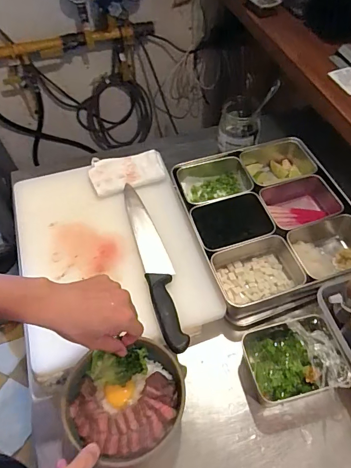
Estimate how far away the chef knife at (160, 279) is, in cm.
63.1
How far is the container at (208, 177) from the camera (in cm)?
76.0
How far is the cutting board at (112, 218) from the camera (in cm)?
67.0
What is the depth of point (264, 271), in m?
0.613
